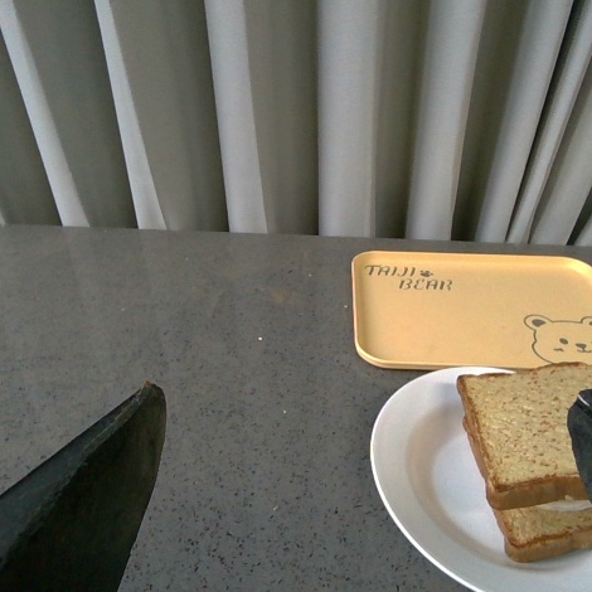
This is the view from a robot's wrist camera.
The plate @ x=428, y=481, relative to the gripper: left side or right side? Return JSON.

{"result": "right"}

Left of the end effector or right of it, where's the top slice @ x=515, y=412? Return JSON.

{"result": "right"}

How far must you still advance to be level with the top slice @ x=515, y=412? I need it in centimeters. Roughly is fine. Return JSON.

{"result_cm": 19}

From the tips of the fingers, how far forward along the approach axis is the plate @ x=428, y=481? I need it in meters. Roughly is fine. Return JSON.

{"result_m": 0.18}

